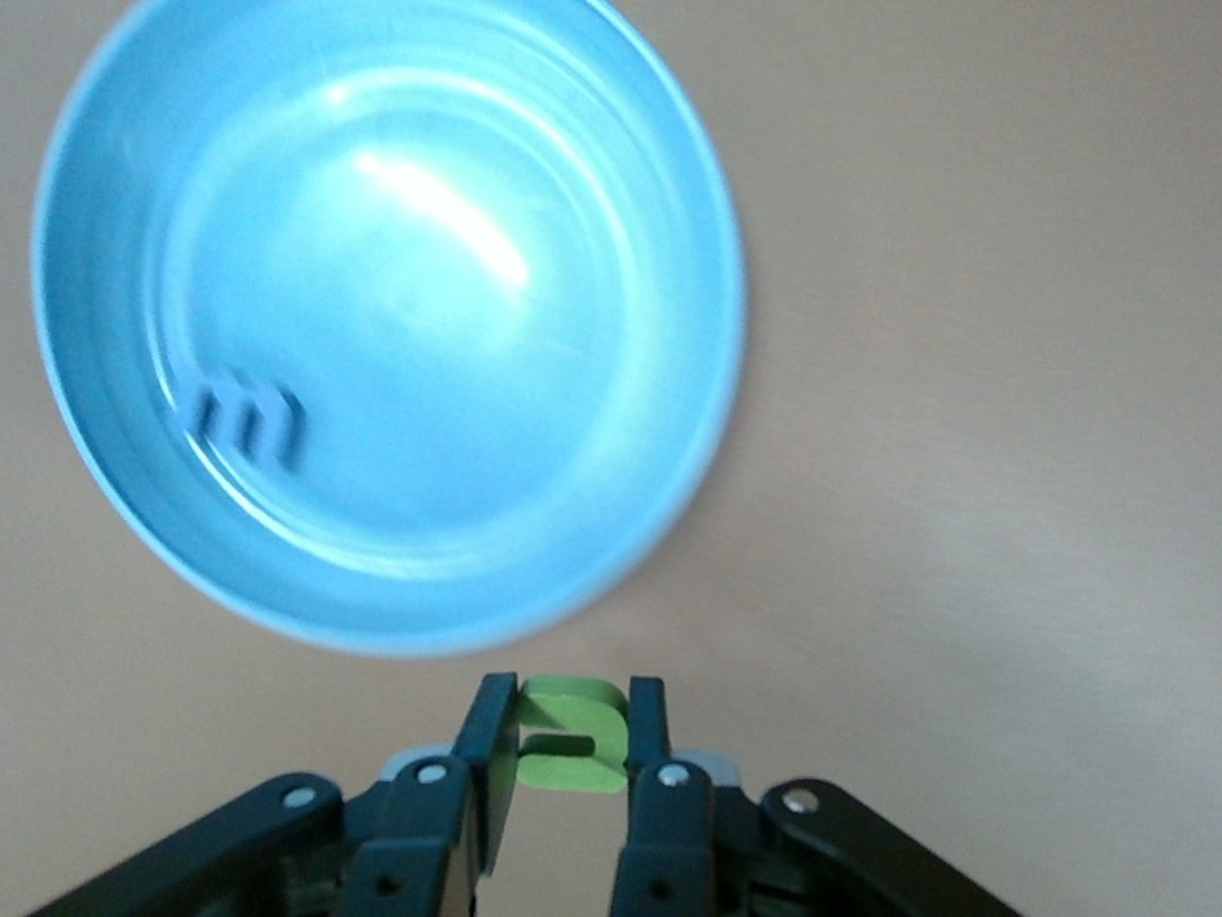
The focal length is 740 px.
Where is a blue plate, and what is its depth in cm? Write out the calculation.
Pixel: (388, 266)
Opposite edges: (41, 326), (741, 326)
Size in the image = 741 - 41 = 700 px
True size ≈ 19.6 cm
Depth = focal length * true size / size in the image = 740 * 19.6 / 700 = 20.7 cm
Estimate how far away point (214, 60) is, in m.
0.206
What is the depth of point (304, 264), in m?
0.221
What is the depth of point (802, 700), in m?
0.239
